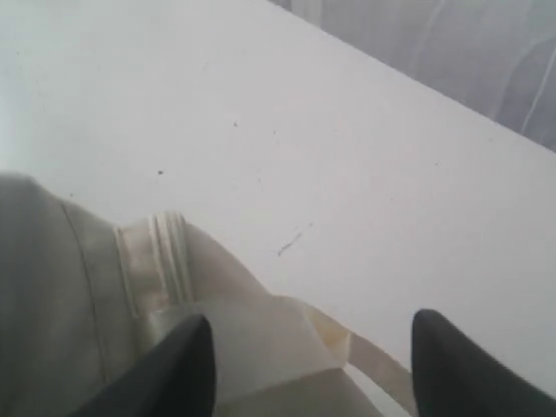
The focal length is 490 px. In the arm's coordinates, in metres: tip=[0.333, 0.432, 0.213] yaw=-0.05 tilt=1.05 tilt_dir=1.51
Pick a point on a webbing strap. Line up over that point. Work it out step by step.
Webbing strap: pixel (385, 366)
Where the gripper would land: below the picture
Error right in the picture ≈ 0.065 m
Error up in the picture ≈ 0.087 m
Picture right, in the arm's axes = (cos(yaw), sin(yaw)) = (cos(-0.05), sin(-0.05)) = (0.999, -0.050)
Picture up, in the arm's axes = (-sin(yaw), cos(yaw)) = (0.050, 0.999)
Move = error right × picture right + error up × picture up = 0.065 × (0.999, -0.050) + 0.087 × (0.050, 0.999) = (0.069, 0.084) m
New position = tip + move = (0.333, 0.432) + (0.069, 0.084) = (0.402, 0.516) m
Distance to move = √(0.069² + 0.084²) = 0.109 m
Lined up already (within 0.02 m)? 0.109 ≥ 0.02, so no
